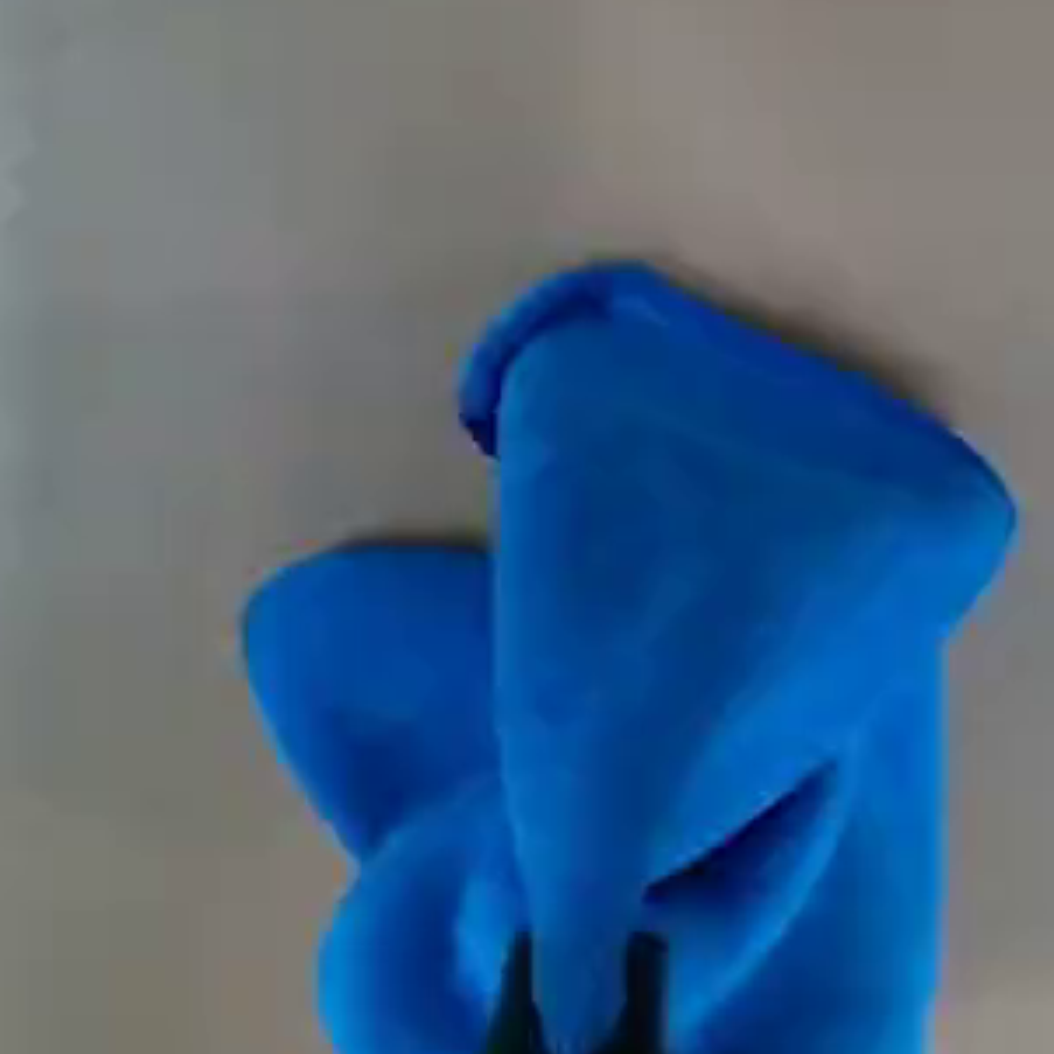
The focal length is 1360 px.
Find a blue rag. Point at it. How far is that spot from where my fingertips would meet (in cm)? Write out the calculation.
Where the fingertips would meet: at (599, 992), depth ≈ 15.6 cm
Blue rag: at (656, 712), depth ≈ 17.0 cm
Forward = object depth - fingertip depth = 17.0 - 15.6 = 1.4 cm
Right of the fingertips ≈ 0.6 cm
Down from the fingertips ≈ -3.0 cm
Distance = sqrt(forward^2 + right^2 + down^2) = sqrt(1.4^2 + 0.6^2 + (-3.0)^2) = 3.4 cm
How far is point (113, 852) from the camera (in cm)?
31.9
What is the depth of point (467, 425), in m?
0.263
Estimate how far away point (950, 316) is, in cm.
24.6
